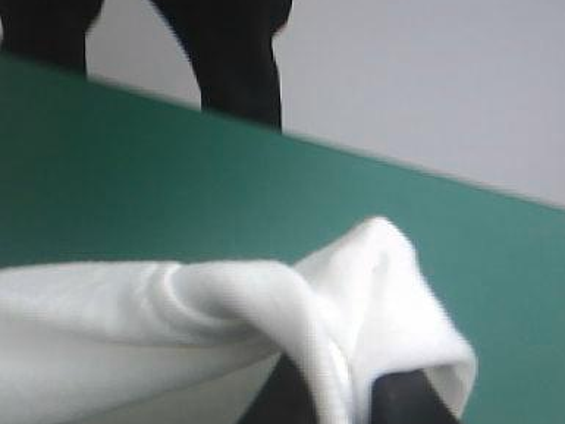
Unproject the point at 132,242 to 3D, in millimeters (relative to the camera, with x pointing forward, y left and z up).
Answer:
(639, 128, -26)

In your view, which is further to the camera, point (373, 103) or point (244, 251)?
point (373, 103)

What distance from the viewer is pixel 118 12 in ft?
5.962

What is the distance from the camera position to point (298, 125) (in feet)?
5.393

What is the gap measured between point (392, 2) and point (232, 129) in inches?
54.45

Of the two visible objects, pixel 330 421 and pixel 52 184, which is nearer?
pixel 330 421

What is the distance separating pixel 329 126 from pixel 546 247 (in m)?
0.992

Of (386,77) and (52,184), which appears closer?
(52,184)

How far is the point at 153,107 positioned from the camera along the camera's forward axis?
0.736 meters

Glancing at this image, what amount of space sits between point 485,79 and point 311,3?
19.65 inches

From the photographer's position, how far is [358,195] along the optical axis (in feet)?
2.327

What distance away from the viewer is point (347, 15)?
1.907 m

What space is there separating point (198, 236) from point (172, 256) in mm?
30

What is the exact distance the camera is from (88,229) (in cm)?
64.1

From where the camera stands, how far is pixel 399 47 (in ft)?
6.128

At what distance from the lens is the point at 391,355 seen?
0.107 metres

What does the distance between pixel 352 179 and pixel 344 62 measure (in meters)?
1.131

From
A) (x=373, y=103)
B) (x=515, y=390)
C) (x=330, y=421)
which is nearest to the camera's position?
(x=330, y=421)

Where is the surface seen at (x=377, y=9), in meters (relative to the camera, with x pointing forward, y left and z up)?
(1.948, -0.259, 0.551)

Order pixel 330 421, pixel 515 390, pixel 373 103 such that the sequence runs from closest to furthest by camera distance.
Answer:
pixel 330 421 < pixel 515 390 < pixel 373 103

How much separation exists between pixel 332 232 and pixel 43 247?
25.0 centimetres

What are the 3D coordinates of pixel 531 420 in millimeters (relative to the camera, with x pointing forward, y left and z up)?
(593, -206, -172)

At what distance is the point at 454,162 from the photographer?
1658 millimetres
